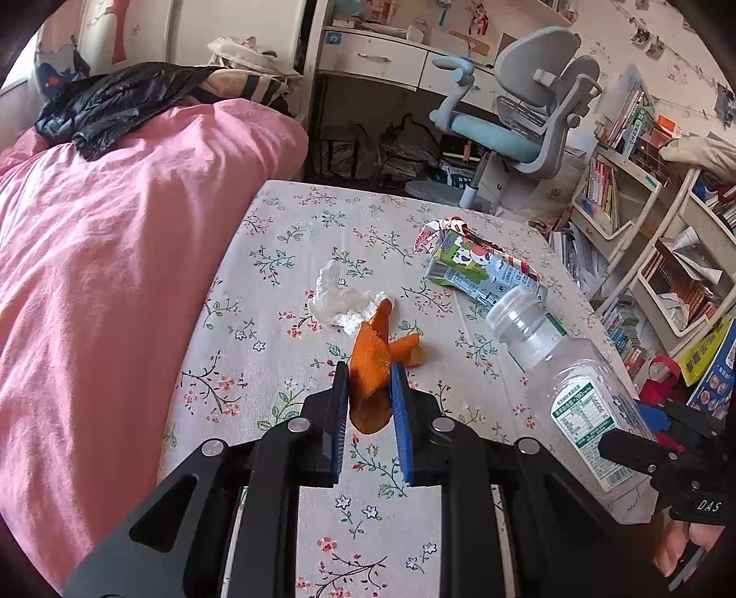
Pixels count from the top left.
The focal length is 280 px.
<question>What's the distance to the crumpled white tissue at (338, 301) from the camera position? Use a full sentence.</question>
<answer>The z-distance from the camera to the crumpled white tissue at (338, 301) is 9.1 inches.</answer>
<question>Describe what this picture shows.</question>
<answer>A black gripper holds a piece of orange peel over a flower-patterned cloth scattered with a tissue, a crumpled package and a clear plastic bottle, in a cluttered bedroom with a pink bed, a desk and shelves.</answer>
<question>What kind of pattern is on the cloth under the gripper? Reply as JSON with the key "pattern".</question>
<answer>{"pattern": "floral"}</answer>
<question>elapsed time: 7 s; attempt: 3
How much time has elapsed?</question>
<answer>7 seconds</answer>
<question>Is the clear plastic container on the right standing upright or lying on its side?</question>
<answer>It is lying on its side.</answer>
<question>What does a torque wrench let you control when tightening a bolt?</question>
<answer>How much torque is applied</answer>
